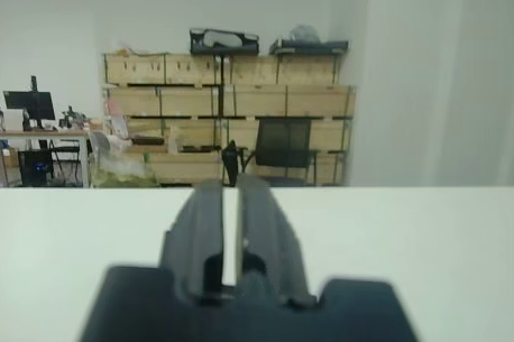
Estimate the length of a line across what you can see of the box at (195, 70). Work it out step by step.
Real span ~ 41.4 cm
Endpoints: (165, 70), (216, 70)
Apparent span = 216 - 165 = 51 px
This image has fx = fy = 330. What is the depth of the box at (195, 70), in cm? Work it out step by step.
Distance = focal length * real span / apparent span = 330 * 41.4 / 51 = 267.9 cm
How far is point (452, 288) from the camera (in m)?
0.274
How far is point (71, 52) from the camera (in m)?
4.605
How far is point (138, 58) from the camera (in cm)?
269.9
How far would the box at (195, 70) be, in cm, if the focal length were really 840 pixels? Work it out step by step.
Distance = focal length * real span / apparent span = 840 * 41.4 / 51 = 681.9 cm
